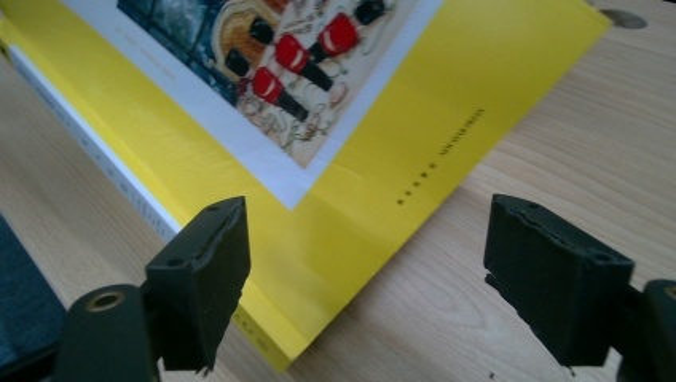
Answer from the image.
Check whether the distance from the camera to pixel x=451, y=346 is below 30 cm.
Yep.
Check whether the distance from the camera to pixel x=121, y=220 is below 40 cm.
Yep.
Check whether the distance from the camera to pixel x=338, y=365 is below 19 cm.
Yep.
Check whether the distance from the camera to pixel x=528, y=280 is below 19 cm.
Yep.
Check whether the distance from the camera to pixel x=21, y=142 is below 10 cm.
Nope.
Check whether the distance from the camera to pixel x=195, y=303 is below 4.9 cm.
Nope.
